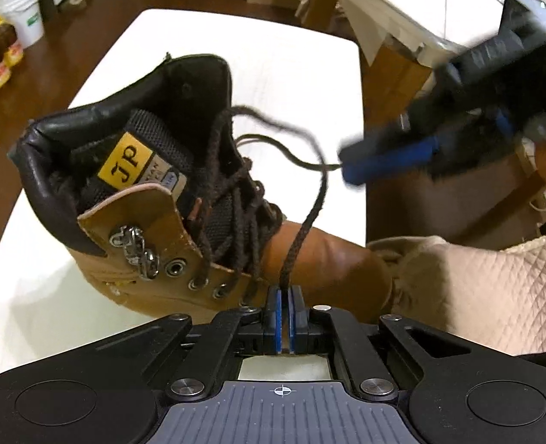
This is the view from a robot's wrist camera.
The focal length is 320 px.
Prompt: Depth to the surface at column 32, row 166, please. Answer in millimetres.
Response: Roughly 139 millimetres.

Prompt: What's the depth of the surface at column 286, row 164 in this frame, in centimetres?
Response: Roughly 36.4 centimetres.

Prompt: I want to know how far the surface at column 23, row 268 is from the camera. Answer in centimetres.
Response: Roughly 25.5 centimetres.

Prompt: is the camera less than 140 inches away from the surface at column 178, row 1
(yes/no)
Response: Yes.

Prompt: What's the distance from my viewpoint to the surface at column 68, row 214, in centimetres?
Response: Roughly 13.8 centimetres.

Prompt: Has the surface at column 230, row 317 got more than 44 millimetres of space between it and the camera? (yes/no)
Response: Yes.

